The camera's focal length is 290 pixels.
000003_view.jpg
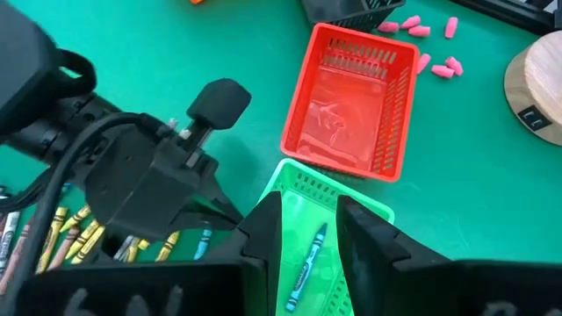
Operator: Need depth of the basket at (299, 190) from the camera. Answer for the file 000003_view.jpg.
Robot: 30.2 cm
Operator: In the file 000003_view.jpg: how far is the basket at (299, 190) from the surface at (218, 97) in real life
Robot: 13.1 cm
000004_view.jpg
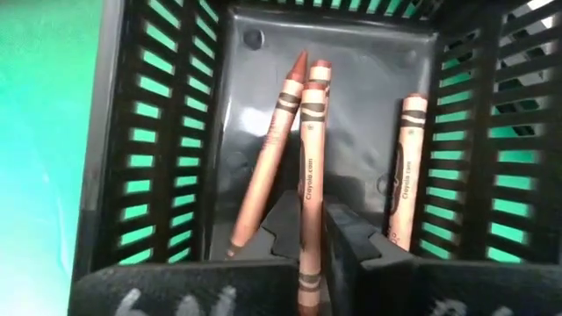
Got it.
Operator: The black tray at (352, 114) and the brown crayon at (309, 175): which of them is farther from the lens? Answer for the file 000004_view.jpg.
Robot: the black tray
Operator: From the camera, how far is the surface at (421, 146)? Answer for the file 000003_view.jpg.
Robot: 32.5 cm
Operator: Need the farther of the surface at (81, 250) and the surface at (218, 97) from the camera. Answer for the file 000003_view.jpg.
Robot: the surface at (81, 250)
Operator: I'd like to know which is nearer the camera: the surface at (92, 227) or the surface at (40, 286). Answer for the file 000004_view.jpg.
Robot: the surface at (92, 227)
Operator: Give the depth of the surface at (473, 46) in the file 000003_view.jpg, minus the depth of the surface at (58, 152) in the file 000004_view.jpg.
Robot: 24.1 cm
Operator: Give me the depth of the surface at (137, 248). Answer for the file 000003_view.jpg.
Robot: 29.1 cm
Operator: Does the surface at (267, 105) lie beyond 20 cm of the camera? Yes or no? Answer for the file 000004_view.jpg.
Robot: no
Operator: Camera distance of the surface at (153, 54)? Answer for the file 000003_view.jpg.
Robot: 36.9 cm
